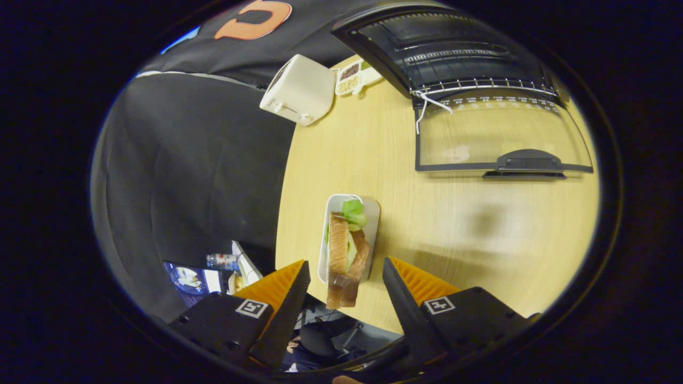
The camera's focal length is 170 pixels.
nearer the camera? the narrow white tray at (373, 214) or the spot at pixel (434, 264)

spot at pixel (434, 264)

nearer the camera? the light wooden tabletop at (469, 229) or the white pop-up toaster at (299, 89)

light wooden tabletop

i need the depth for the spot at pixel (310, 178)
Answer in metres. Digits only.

0.417

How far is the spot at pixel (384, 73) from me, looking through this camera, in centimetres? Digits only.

19.6

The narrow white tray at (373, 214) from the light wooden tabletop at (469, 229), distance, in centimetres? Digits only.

14.3

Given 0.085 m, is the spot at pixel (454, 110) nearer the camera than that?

nope

